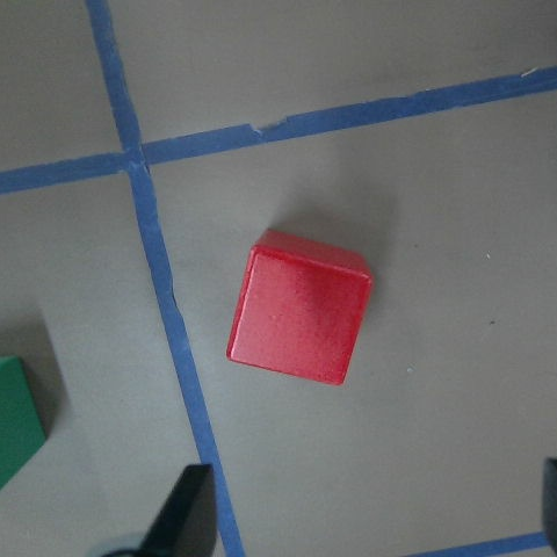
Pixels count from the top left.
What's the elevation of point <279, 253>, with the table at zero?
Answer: approx. 47 mm
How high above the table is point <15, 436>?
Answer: approx. 22 mm
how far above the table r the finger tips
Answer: approx. 107 mm
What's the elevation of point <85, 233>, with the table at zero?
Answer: approx. 0 mm
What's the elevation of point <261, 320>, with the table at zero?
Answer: approx. 48 mm
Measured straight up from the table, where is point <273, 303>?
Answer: approx. 48 mm
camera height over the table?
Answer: approx. 250 mm
